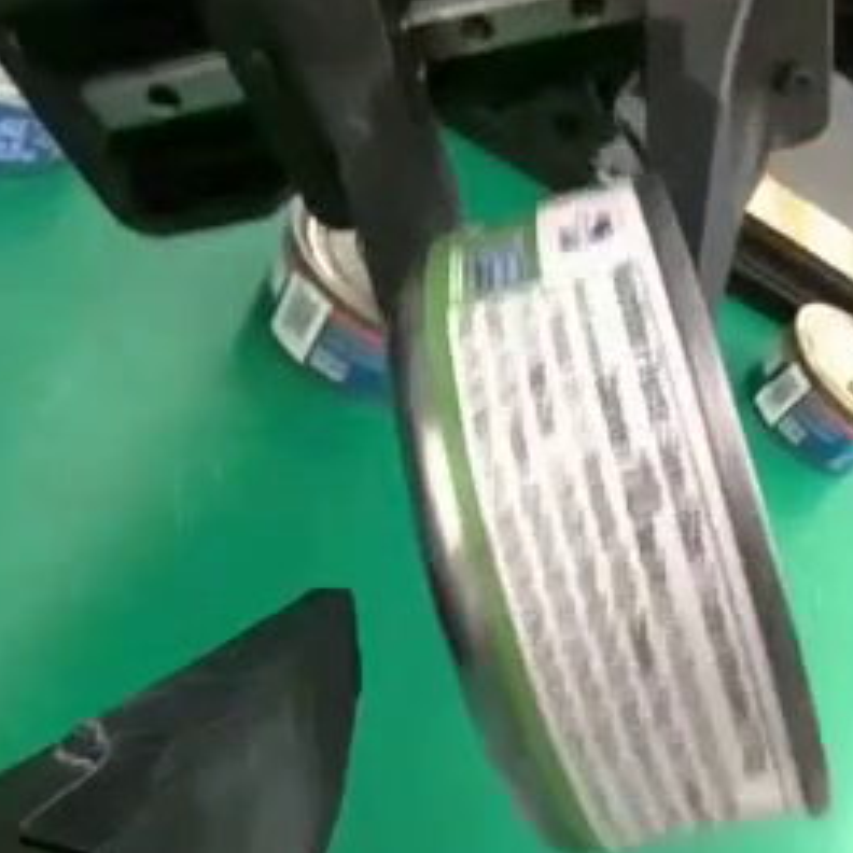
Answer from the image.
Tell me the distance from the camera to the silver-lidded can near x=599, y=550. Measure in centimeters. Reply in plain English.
That's 10.2 cm.
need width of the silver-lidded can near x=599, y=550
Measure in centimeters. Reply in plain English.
I'd estimate 3.3 cm.
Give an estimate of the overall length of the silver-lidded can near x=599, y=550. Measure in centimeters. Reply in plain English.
It's about 6.7 cm long.
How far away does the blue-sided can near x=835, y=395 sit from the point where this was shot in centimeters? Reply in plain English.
52.5 cm, roughly.
